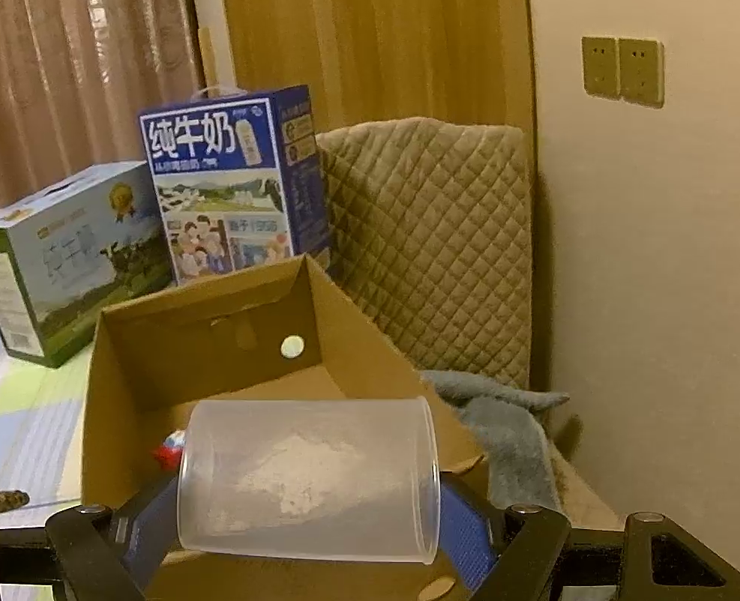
the frosted plastic cup located at column 309, row 478 compared to the surface at column 297, row 188, nearer:
The frosted plastic cup located at column 309, row 478.
the surface at column 692, row 147 compared to the surface at column 460, row 235, nearer:
The surface at column 692, row 147.
the surface at column 612, row 1 compared to the surface at column 636, row 487, nearer:
The surface at column 612, row 1.
range to the surface at column 145, row 285:
80.1 cm.
the surface at column 317, row 205 observed depth:
75.2 cm.
